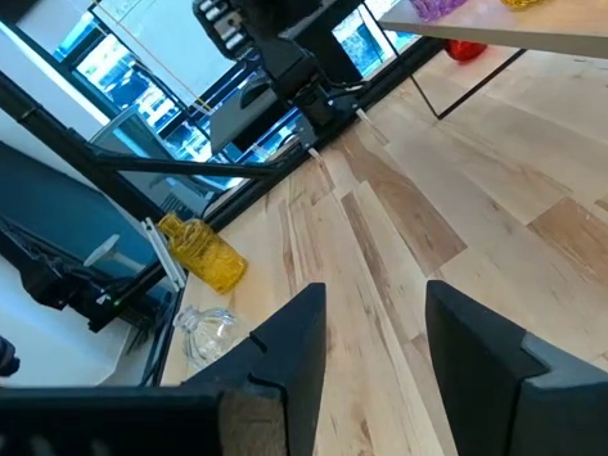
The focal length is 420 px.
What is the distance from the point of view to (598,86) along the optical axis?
0.363 metres

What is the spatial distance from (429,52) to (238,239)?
464 mm

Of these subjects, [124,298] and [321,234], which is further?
[124,298]

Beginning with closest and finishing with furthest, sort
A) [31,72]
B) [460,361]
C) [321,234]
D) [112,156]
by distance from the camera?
1. [460,361]
2. [321,234]
3. [112,156]
4. [31,72]

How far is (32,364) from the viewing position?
289.1 centimetres

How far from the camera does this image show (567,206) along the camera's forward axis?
0.973ft

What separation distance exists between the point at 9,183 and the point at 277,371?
360.3 centimetres

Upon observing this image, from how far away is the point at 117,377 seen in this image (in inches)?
119.98

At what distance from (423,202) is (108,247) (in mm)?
1738

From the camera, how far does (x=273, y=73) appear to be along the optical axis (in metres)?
0.684

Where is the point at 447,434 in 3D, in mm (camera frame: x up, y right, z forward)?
(-125, 87, 244)

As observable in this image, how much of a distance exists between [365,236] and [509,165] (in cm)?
16.4

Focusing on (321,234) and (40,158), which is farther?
(40,158)

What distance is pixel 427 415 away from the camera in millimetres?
262

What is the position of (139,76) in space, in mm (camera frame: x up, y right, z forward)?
(1198, -1291, 3392)

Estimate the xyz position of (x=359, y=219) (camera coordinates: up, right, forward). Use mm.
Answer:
(11, 67, 493)

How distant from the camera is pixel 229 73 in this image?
10.895ft

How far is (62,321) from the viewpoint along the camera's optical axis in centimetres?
306.0

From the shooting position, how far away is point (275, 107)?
1.095 meters

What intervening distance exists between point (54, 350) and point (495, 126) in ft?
10.857

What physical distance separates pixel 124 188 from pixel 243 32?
47.6 cm

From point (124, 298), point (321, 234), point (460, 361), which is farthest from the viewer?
point (124, 298)

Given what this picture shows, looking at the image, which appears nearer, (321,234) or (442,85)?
(321,234)
